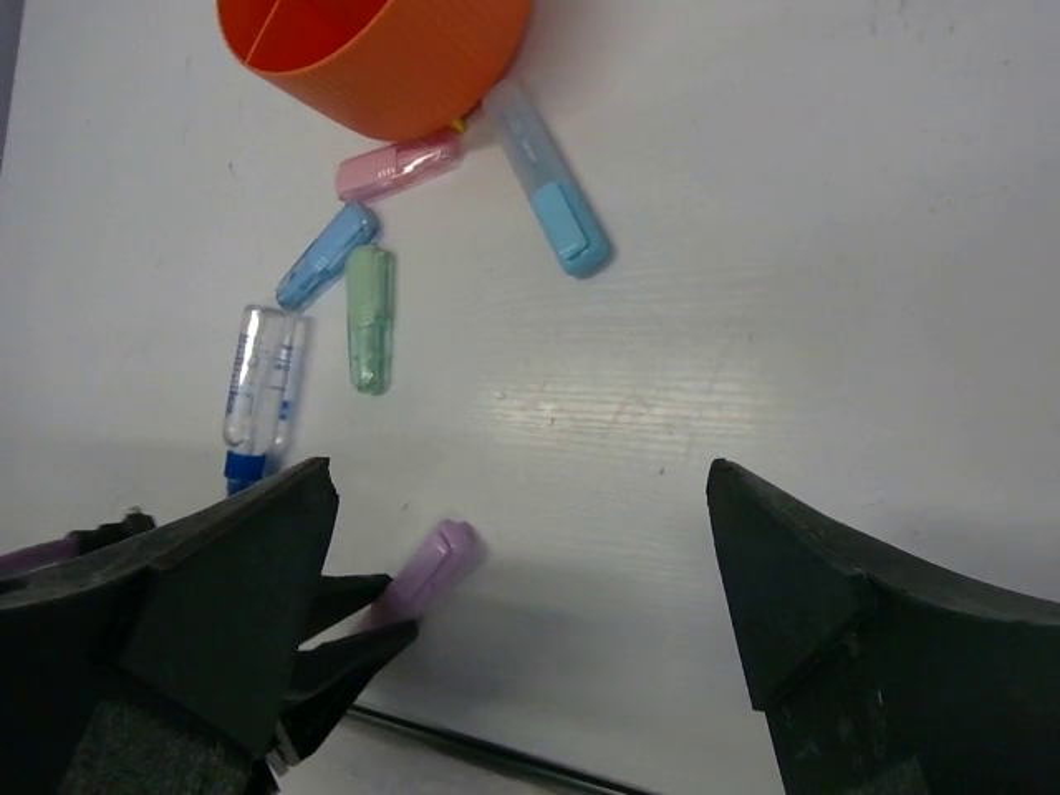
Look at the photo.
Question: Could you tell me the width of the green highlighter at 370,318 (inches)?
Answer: ~1.1 in

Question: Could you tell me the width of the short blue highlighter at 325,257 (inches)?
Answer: ~1.0 in

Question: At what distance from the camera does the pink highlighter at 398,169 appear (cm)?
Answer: ~36.9 cm

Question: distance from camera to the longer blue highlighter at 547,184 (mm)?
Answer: ~316 mm

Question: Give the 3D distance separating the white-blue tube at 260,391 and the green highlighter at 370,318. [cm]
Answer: ~8.8 cm

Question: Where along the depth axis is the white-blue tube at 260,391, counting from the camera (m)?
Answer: ~0.393 m

